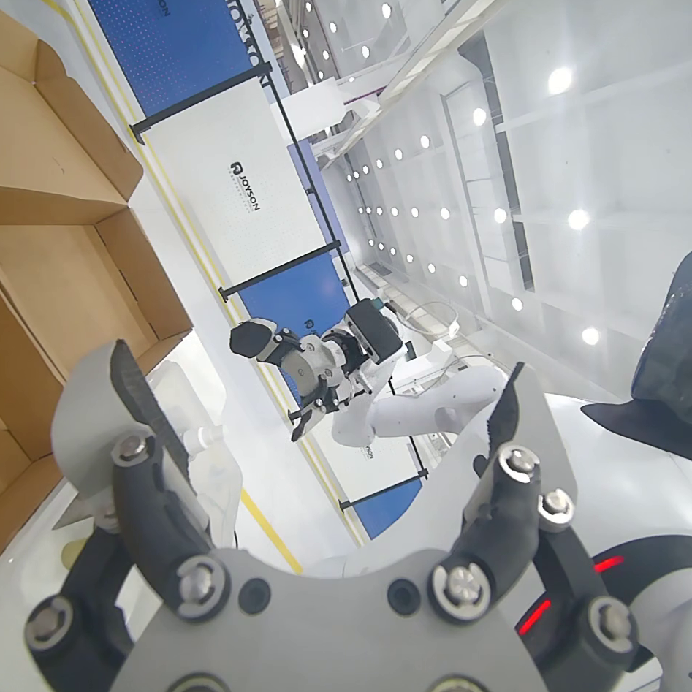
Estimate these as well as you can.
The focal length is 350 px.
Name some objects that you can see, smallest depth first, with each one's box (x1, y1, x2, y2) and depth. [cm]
1. white barrier panel: [146, 80, 324, 284]; 338.8 cm
2. blue barrier panel: [239, 254, 351, 337]; 361.6 cm
3. white barrier panel: [311, 417, 417, 501]; 400.1 cm
4. blue barrier panel: [353, 479, 421, 539]; 404.9 cm

